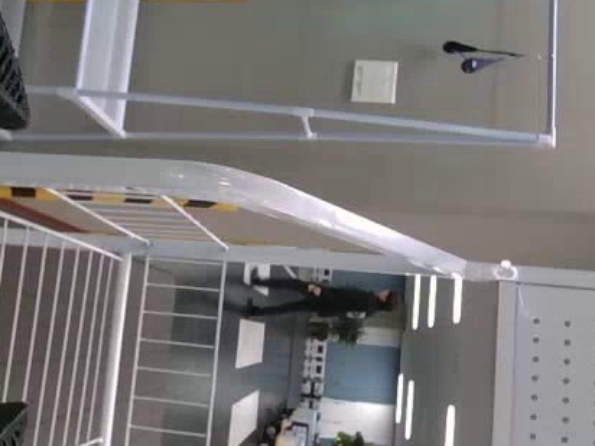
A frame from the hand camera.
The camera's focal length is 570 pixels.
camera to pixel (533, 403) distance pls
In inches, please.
That's 19.0 inches.
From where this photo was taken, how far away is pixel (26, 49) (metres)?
I'd say 1.786 metres.
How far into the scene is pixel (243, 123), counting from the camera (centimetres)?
It's roughly 165.0 centimetres from the lens.
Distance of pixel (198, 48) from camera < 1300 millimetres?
no
